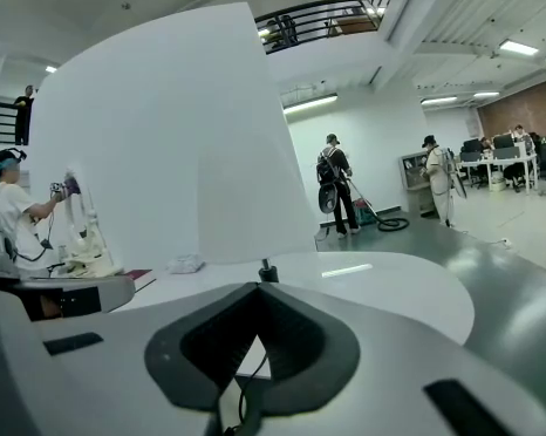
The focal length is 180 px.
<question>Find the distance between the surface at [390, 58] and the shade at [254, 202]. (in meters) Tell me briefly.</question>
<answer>Roughly 3.18m.</answer>
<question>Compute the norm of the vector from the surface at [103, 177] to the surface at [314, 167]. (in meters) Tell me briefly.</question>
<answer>~3.11m</answer>
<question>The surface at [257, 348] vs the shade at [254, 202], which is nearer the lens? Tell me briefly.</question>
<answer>It looks like the shade at [254, 202] is nearer.</answer>
